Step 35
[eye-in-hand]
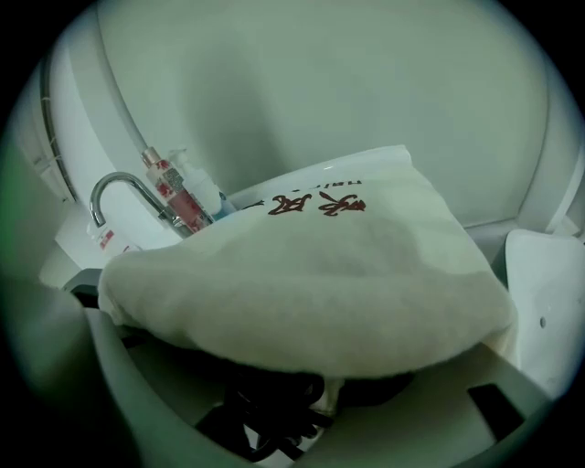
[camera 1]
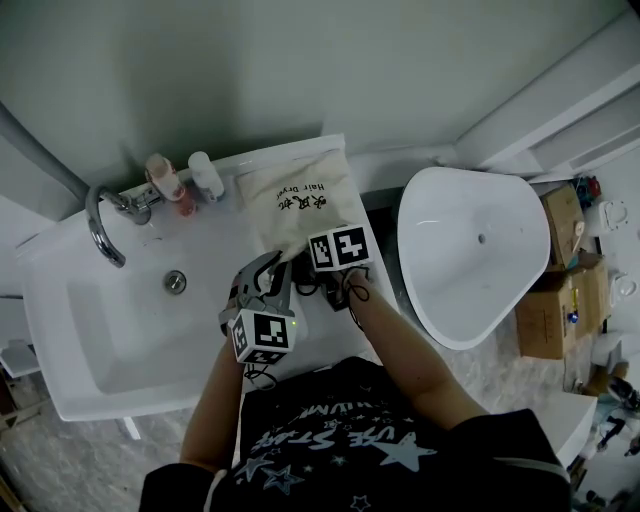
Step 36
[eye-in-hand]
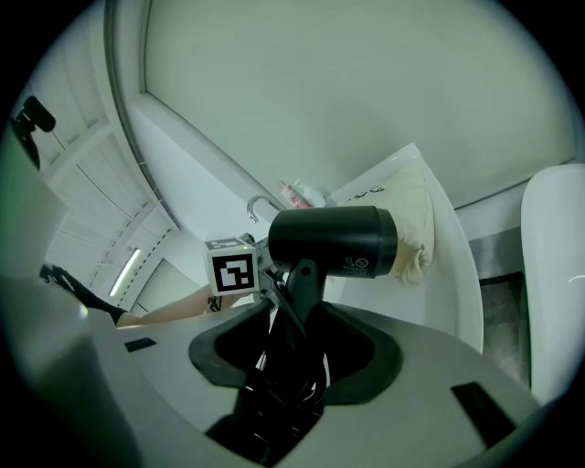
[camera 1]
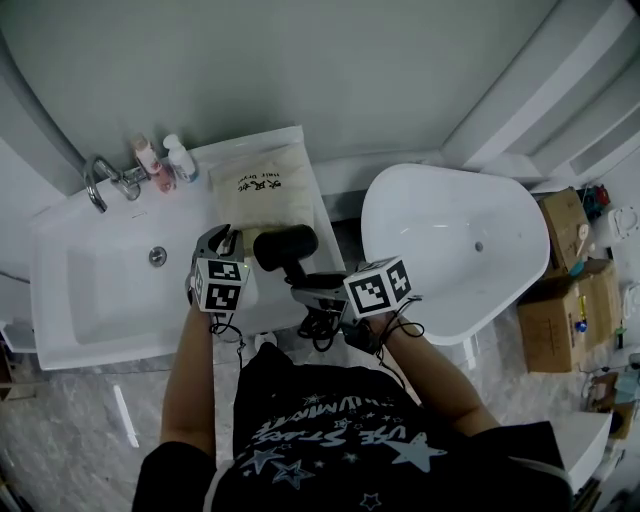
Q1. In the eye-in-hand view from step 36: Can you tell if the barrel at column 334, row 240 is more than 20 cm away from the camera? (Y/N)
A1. N

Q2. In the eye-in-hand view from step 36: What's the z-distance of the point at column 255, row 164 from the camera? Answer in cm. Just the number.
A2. 76.2

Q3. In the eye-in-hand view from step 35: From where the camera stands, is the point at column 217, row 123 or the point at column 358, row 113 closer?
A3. point at column 358, row 113

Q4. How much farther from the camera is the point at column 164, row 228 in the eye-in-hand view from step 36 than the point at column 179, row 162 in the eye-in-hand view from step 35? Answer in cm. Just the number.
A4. 281.5

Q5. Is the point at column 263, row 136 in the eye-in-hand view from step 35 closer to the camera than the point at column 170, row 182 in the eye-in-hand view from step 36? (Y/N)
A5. Y

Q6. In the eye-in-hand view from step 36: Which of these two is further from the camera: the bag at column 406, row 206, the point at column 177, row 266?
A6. point at column 177, row 266

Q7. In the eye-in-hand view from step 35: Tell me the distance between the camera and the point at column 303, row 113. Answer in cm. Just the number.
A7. 26.2

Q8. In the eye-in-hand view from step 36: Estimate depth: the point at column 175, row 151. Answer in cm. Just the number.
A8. 72.4

